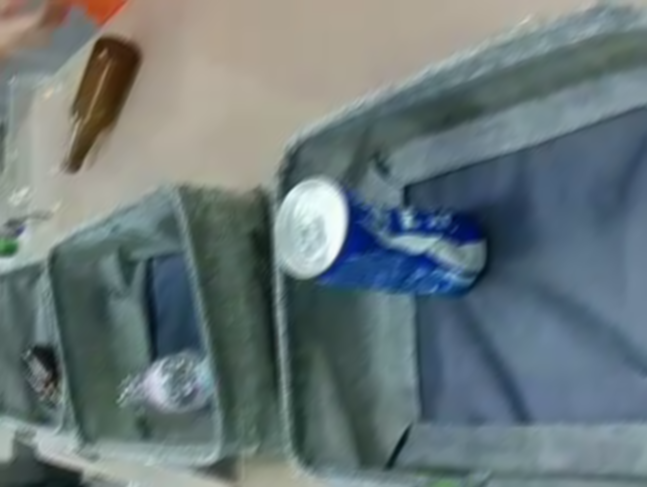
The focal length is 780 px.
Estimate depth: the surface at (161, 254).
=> It's 79.1 centimetres away.
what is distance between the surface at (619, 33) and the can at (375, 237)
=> Estimated: 16.1 centimetres.
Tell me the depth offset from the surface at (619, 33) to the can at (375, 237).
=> The can at (375, 237) sits 6.6 centimetres further back.
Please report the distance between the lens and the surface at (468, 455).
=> The surface at (468, 455) sits about 46.7 centimetres away.
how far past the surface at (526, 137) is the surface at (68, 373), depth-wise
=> Roughly 31.5 centimetres farther from the camera.
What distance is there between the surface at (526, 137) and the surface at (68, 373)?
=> It's about 53.2 centimetres.
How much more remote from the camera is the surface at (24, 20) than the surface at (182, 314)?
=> 21.0 centimetres.
